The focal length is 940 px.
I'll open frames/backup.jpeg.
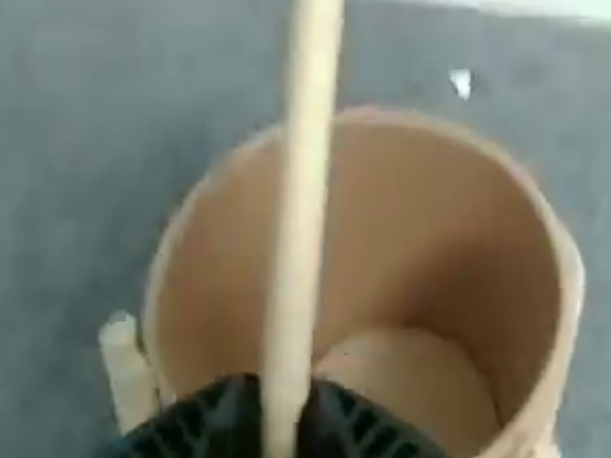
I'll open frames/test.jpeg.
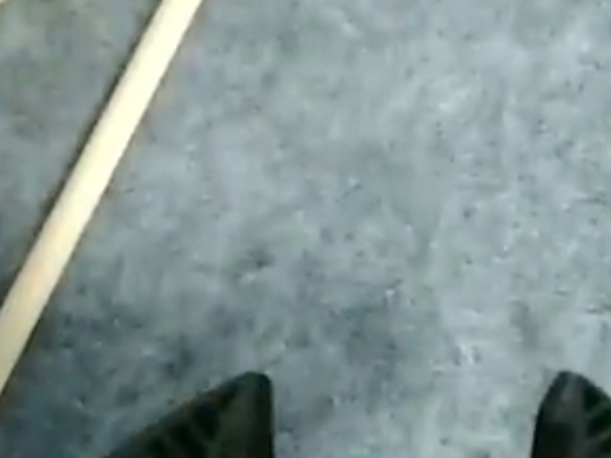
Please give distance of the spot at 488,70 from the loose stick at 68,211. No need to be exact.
around 0.08 m
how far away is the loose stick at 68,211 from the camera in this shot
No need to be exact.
around 0.16 m
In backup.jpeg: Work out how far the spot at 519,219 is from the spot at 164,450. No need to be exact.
around 0.09 m
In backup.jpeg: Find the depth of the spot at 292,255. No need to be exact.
around 0.13 m
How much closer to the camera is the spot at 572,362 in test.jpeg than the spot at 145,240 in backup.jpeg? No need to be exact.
0.24 m
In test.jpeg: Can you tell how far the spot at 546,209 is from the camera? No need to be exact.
around 0.16 m
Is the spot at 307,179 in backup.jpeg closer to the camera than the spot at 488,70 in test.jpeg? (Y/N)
Y
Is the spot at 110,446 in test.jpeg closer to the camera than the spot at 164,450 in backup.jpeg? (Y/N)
N
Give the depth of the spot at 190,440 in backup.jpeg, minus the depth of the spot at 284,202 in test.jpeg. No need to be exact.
-0.05 m
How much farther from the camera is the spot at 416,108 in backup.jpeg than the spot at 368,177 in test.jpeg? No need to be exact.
0.25 m
